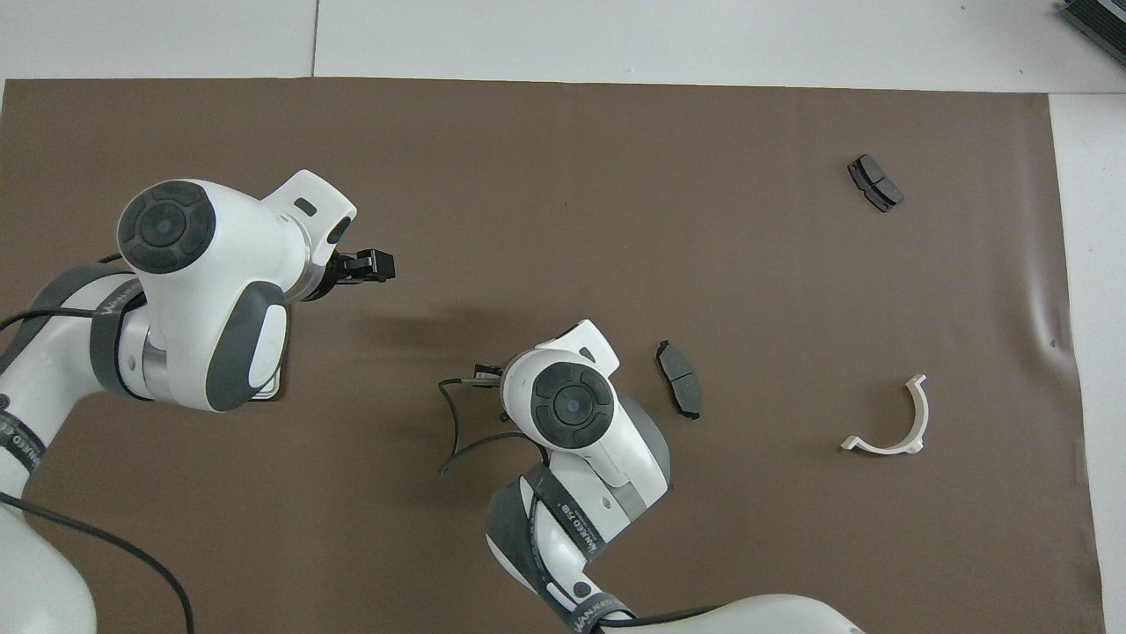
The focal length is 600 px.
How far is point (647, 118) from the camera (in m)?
0.927
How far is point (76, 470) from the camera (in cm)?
84.2
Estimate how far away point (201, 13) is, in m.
0.946
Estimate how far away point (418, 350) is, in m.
0.869
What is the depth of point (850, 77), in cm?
93.9
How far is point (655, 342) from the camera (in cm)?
87.7
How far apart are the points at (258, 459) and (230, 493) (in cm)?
5.5
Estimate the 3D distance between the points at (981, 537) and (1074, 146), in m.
0.607
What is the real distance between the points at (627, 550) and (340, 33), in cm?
88.9
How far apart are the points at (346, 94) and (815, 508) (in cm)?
92.4
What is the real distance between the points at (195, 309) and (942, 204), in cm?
97.2
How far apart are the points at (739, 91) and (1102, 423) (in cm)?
71.1
